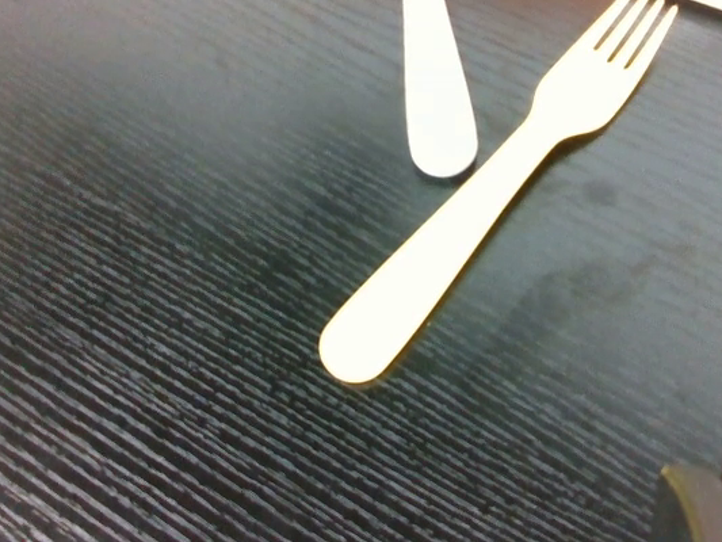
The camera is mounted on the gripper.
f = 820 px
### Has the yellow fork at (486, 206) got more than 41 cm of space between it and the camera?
No

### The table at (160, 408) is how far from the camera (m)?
0.266 m

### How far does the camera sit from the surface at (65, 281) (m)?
0.286 m

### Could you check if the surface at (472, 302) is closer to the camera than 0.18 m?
No

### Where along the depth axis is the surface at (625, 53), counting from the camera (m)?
0.293 m

